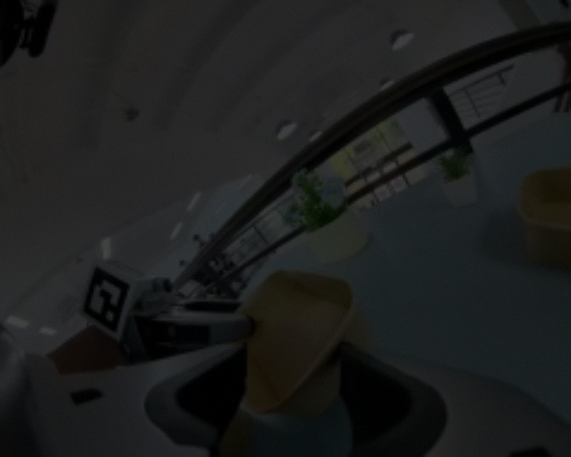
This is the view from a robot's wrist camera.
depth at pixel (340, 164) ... 253.1 inches
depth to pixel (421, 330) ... 4.6 inches
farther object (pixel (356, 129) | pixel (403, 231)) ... pixel (356, 129)
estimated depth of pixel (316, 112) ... 211.0 inches
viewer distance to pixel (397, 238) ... 10.6 inches
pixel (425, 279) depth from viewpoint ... 6.3 inches
